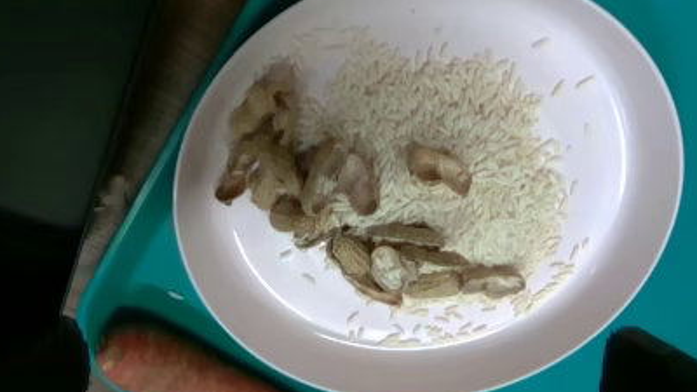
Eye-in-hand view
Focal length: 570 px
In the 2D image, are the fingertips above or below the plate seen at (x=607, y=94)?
Below.
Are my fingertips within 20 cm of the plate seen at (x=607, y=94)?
Yes.
